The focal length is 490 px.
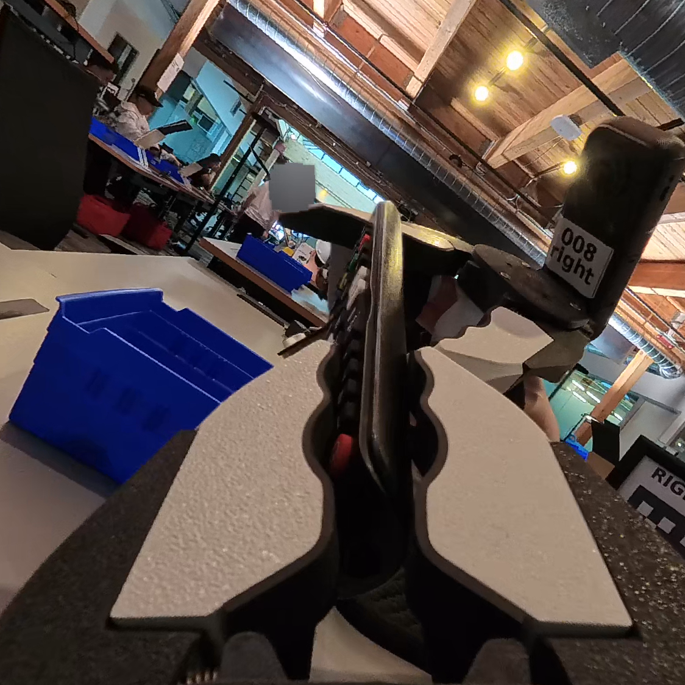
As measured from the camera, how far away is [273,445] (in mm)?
91

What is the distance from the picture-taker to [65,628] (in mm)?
61

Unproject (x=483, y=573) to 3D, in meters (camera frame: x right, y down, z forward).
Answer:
(0.020, 0.033, 0.065)

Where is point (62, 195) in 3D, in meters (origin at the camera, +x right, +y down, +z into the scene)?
(-0.755, -0.388, 1.453)

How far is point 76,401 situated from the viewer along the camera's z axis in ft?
1.21

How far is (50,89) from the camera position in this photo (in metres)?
1.27

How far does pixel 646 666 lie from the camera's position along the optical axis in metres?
0.05

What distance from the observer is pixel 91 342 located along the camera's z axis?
0.36 metres

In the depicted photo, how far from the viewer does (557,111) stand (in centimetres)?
424.3

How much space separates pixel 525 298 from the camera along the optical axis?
0.23 meters

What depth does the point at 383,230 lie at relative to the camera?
0.609 ft

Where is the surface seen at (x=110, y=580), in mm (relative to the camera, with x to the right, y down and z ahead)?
(-31, 33, 67)
